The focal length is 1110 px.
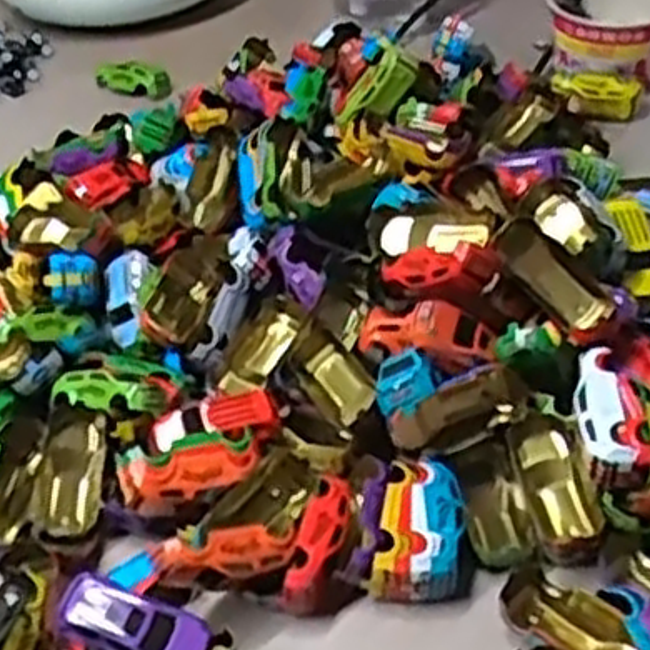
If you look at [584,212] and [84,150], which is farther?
[84,150]

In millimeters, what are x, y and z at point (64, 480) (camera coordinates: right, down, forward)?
(-126, 75, 538)

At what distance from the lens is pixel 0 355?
1.886 feet

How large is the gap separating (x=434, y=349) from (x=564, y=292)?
8.0cm

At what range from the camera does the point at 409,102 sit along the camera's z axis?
0.683m

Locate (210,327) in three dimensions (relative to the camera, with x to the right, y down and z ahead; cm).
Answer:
(-6.0, 0.1, 58.6)

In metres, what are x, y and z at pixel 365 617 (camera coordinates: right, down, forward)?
(0.017, 0.123, 0.478)

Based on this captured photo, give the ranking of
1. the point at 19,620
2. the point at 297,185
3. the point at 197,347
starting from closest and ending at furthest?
the point at 19,620
the point at 197,347
the point at 297,185

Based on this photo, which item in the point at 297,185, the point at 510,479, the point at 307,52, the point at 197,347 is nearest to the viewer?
the point at 510,479

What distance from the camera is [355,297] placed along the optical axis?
593mm

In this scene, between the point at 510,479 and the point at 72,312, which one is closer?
the point at 510,479

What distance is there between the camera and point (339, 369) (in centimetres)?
56.6

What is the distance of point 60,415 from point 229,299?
0.112 metres

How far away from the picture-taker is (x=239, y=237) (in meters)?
0.650

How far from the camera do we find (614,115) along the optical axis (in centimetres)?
76.1

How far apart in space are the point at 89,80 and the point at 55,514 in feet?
1.502

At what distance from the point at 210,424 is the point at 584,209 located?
0.740 feet

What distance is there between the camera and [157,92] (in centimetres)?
84.8

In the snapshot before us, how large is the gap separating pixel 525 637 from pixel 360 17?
1.954 ft

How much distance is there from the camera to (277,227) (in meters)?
0.632

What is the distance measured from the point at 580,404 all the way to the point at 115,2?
61.1 cm

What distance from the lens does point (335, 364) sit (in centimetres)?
56.6

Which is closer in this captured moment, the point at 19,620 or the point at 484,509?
the point at 19,620
